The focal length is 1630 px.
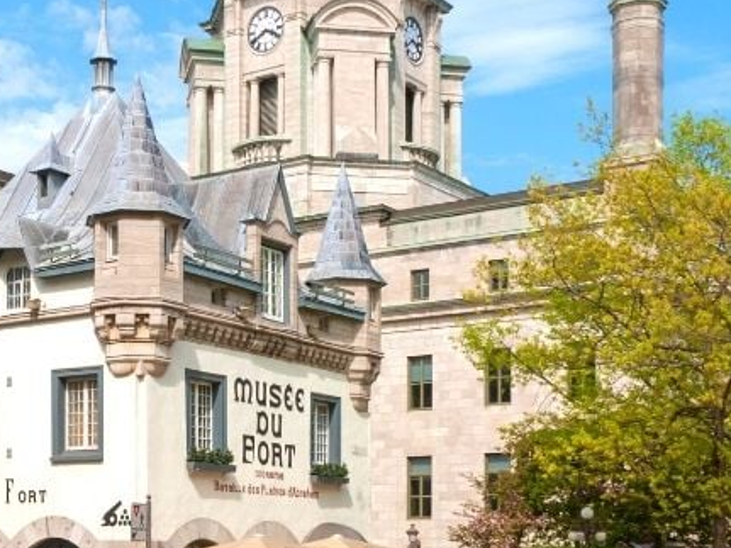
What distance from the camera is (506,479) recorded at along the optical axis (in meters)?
50.0

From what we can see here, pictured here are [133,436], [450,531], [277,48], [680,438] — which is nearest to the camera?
[133,436]

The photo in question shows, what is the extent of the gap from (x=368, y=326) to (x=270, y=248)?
411 centimetres

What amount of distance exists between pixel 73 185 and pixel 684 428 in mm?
15306

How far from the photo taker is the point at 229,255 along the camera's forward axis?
3467 centimetres

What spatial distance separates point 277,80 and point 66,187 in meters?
26.8

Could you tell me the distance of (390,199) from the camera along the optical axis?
62267mm

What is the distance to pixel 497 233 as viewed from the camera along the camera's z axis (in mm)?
57040

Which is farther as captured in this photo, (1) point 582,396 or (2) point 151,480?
(1) point 582,396

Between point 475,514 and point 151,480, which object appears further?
point 475,514

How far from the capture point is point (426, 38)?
66.0 meters

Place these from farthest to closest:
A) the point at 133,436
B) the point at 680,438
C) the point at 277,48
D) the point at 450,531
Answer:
the point at 277,48
the point at 450,531
the point at 680,438
the point at 133,436

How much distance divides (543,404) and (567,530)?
729 cm

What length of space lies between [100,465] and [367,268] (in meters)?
10.4

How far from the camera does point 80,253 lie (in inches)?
1301

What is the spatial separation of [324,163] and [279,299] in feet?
85.4

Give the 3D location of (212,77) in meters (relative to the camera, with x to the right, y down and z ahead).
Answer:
(-6.35, -8.18, 67.90)

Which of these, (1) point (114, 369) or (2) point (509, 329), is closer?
(1) point (114, 369)

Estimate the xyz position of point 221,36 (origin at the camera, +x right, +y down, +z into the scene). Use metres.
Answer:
(-6.03, -9.92, 68.35)

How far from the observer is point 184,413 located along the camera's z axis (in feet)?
108

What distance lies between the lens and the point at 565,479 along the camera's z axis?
4617cm

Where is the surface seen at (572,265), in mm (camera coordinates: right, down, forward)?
(4949, -198, 39295)

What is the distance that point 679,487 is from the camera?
40143mm
